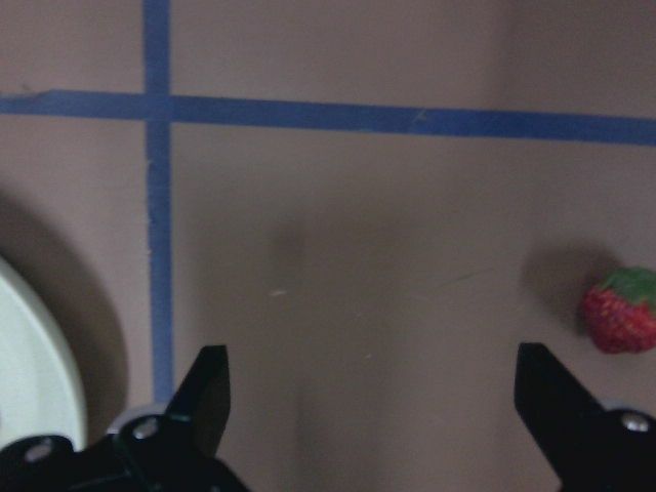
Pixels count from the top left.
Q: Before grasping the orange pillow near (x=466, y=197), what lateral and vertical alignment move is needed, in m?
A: Can't see any orange pillow.
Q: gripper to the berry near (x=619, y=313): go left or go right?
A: Right.
